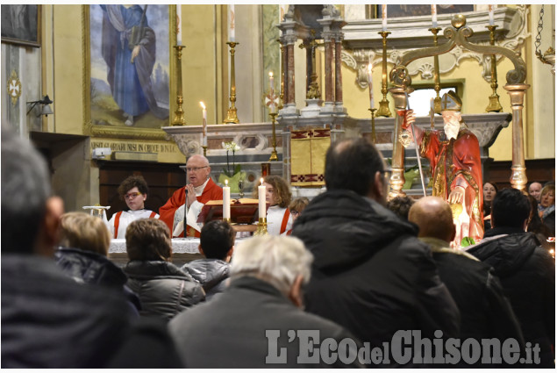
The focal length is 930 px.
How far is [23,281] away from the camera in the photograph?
64.8 inches

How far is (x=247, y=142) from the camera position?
11.0 metres

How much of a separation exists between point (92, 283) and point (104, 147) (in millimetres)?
11406

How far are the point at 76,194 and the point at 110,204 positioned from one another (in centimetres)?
54

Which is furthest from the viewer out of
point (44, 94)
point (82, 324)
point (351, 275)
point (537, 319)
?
point (44, 94)

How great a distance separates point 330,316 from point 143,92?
502 inches

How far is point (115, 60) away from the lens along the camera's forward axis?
15.1m

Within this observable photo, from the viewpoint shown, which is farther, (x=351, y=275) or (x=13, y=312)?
(x=351, y=275)

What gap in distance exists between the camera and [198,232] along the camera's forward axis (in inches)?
306

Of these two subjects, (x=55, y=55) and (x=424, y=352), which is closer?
(x=424, y=352)

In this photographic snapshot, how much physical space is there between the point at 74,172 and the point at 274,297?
12508 millimetres

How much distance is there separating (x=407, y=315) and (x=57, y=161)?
12394mm

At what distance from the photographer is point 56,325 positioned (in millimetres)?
1654

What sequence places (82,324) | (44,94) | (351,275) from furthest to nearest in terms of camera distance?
(44,94), (351,275), (82,324)

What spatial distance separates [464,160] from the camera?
794 cm

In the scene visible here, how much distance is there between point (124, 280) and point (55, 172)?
11780 mm

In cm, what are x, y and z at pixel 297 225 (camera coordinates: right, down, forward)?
(7, 14, 318)

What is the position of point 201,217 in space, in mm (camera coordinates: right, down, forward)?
(-577, 230, 6949)

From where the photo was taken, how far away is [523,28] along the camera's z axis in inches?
589

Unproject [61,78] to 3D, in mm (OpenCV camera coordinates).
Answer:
(-3309, -1648, 14188)

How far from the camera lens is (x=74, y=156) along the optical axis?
14.6 metres

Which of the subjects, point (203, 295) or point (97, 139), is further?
point (97, 139)

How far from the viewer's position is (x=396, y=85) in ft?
26.8
